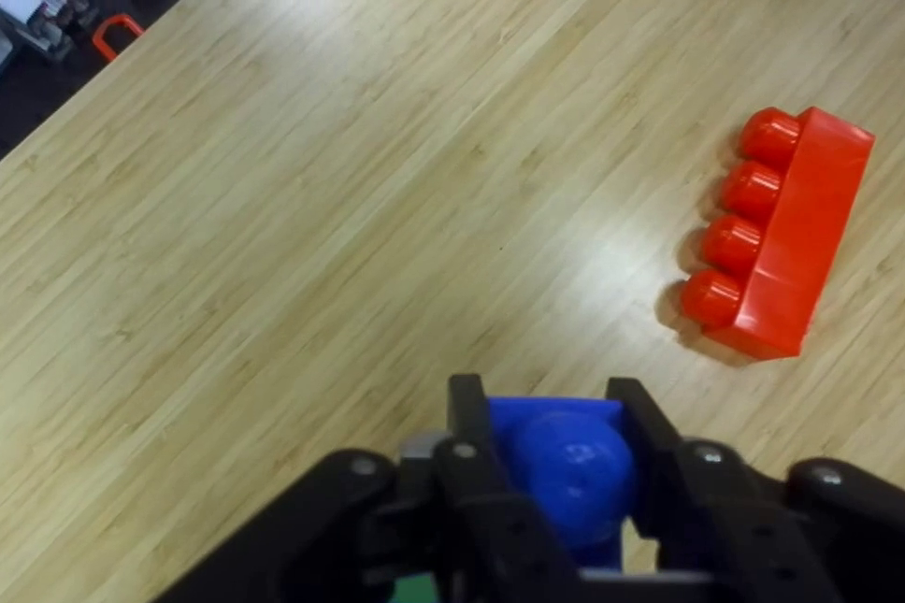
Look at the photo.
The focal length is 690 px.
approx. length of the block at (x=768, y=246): 12.9 cm
